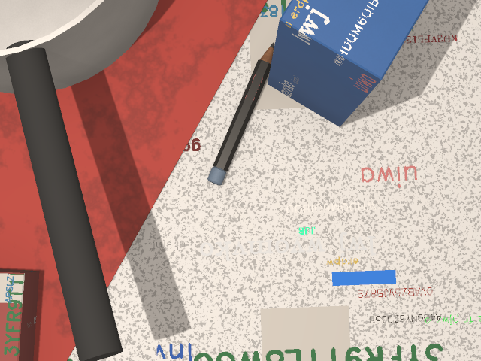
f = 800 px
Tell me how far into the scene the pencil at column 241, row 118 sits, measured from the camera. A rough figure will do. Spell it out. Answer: fifty-three centimetres
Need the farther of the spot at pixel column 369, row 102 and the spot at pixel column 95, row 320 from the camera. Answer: the spot at pixel column 369, row 102
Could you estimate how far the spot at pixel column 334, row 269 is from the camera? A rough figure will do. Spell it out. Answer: fifty-three centimetres
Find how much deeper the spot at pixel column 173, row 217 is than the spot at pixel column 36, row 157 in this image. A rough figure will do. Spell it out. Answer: twelve centimetres
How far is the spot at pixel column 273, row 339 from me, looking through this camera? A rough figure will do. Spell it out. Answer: fifty-three centimetres
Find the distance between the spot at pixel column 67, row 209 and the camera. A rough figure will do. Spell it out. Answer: forty centimetres
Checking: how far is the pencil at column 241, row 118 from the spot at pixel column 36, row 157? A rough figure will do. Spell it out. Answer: sixteen centimetres
